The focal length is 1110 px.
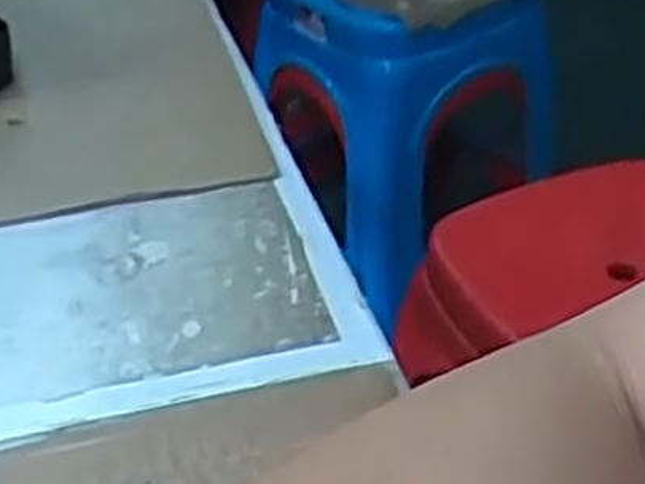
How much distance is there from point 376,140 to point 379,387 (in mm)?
929

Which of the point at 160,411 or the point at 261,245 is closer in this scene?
the point at 160,411

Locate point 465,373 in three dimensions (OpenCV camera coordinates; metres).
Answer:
(0.048, 0.045, 0.377)

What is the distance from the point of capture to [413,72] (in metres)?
1.34

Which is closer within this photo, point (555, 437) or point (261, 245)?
point (555, 437)

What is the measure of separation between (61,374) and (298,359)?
104mm

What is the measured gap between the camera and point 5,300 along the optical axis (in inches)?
20.22

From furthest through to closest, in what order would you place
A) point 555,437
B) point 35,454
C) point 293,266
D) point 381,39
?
point 381,39
point 293,266
point 35,454
point 555,437

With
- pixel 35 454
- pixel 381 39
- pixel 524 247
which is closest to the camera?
pixel 35 454

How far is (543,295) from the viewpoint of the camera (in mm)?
1059

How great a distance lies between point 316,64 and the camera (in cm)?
141.5

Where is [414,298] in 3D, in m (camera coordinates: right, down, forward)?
(0.084, 0.053, 1.027)

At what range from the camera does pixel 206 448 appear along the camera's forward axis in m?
0.43

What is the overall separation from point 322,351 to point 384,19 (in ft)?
2.91

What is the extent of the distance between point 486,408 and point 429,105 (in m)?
1.05

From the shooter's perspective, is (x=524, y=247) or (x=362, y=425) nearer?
(x=362, y=425)

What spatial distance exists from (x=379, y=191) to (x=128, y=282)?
885mm

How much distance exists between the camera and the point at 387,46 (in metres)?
1.33

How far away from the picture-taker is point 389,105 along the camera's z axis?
1.36 m

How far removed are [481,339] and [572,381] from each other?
70.1 cm

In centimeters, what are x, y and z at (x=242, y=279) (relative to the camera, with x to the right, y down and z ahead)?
(-3.8, 1.8, 52.7)

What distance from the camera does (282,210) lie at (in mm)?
573

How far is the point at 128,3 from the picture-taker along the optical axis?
0.86m
